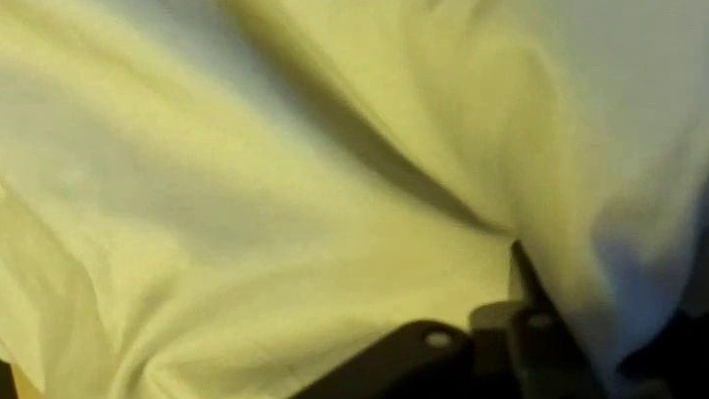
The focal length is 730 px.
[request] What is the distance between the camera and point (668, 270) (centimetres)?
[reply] 12.1
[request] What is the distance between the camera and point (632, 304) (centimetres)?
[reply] 12.2
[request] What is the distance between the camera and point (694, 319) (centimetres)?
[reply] 12.2
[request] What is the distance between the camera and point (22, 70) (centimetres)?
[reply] 22.1
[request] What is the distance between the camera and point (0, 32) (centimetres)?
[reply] 22.3
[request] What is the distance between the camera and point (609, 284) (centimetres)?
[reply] 12.2
